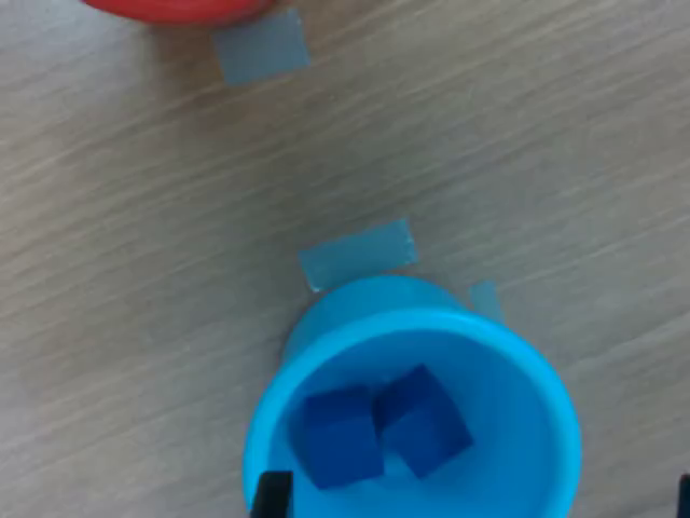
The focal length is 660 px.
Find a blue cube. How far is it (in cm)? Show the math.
Pixel: (421, 423)
Edges: (391, 383), (445, 461)
Size in the image = √((445 - 391)² + (461 - 383)²) = 95 px
Real size ≈ 3.6 cm
Distance from the camera = focal length × real size / size in the image = 660 × 3.6 / 95 = 25.0 cm
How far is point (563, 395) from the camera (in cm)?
19.3
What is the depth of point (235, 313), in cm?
25.8
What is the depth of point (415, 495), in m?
0.254
